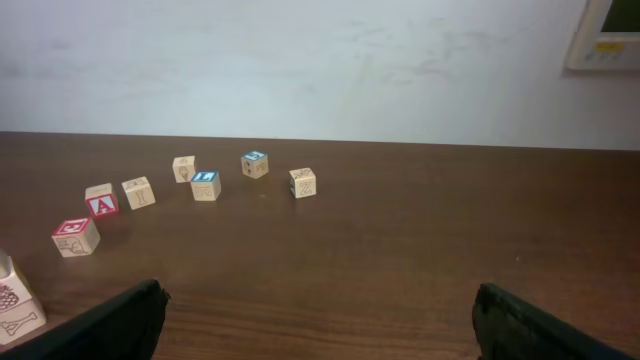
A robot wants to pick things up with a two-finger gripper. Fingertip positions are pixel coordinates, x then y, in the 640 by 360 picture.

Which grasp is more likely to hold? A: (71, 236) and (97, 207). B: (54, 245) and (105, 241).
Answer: B

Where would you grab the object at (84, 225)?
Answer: [[57, 267], [96, 222]]

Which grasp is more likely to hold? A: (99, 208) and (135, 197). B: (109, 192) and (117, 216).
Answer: B

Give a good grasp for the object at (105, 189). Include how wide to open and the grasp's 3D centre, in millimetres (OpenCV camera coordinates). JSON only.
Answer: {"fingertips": [[93, 222], [117, 192]], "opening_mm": 70, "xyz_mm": [-280, 36, 428]}

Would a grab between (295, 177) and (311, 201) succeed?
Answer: Yes

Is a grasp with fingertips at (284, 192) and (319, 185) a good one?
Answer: Yes

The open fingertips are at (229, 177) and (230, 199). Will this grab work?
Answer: No

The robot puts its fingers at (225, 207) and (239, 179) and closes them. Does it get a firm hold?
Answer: No

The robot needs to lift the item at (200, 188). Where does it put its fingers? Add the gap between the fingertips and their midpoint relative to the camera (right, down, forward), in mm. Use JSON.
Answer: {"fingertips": [[188, 191], [226, 192]], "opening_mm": 55, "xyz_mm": [-154, 18, 457]}

